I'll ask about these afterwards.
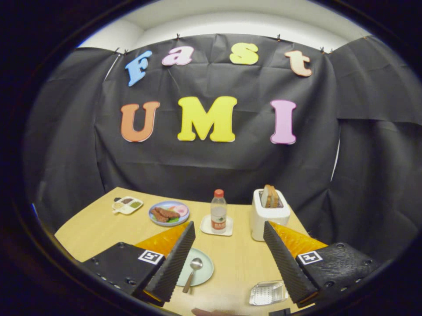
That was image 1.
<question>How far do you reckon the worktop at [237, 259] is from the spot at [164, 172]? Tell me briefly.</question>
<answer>roughly 719 millimetres</answer>
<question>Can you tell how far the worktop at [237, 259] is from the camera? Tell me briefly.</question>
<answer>About 352 millimetres.</answer>
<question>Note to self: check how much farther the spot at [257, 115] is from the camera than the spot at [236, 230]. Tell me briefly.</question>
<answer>Close to 267 millimetres.</answer>
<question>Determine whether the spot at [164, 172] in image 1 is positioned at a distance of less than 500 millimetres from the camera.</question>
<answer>no</answer>
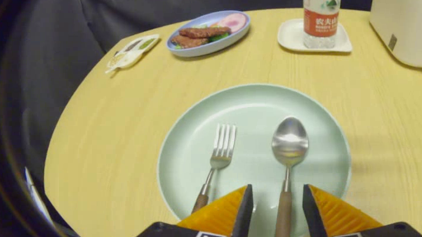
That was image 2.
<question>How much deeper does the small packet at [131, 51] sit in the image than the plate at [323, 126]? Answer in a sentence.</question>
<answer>The small packet at [131, 51] sits 331 millimetres further back.</answer>
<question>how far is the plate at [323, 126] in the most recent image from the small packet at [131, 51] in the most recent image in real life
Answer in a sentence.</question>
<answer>That's roughly 562 millimetres.</answer>
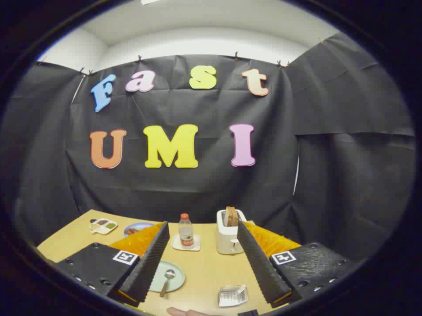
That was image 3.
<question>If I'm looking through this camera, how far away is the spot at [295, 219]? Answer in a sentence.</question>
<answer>The camera is 806 millimetres from the spot at [295, 219].</answer>
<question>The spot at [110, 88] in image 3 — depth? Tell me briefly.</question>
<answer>Estimated at 849 millimetres.</answer>
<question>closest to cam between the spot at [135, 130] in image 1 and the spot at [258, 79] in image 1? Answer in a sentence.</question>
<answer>The spot at [258, 79] in image 1 is nearer the lens.</answer>
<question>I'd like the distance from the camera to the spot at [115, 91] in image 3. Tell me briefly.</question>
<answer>About 858 millimetres.</answer>
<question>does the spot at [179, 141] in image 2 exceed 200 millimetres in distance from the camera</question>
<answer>yes</answer>
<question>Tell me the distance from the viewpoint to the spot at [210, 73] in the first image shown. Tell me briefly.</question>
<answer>Roughly 795 millimetres from the viewpoint.</answer>
